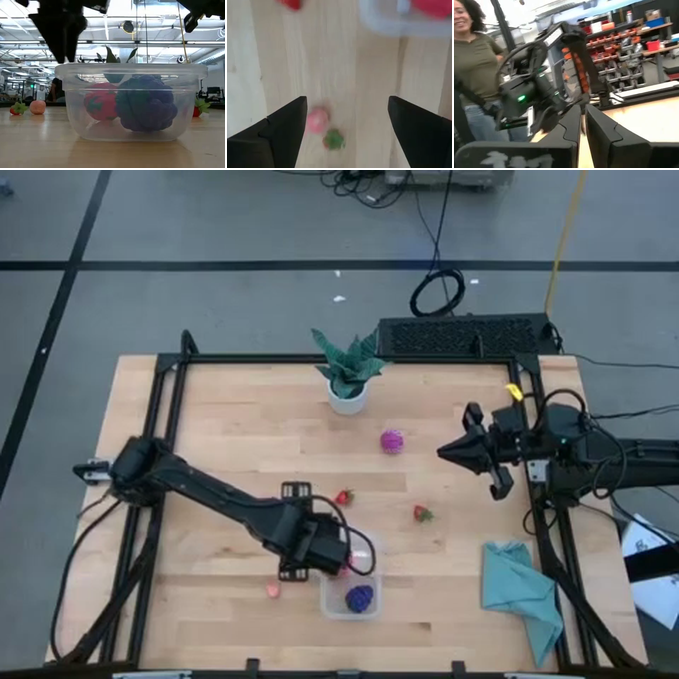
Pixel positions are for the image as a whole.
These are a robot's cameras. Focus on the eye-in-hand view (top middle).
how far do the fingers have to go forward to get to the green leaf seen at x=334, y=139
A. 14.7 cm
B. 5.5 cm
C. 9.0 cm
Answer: C
